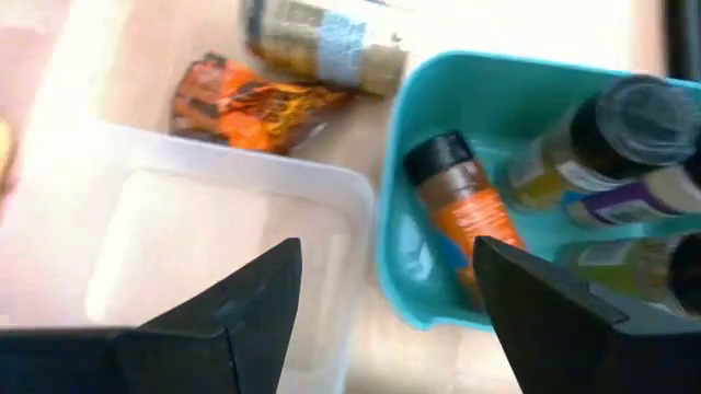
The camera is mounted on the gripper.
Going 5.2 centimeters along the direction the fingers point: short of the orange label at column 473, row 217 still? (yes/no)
Yes
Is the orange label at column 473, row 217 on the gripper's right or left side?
Right
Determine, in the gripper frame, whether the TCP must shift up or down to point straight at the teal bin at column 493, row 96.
Up
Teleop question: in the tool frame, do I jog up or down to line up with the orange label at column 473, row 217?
Down
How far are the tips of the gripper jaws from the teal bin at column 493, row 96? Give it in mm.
160 millimeters
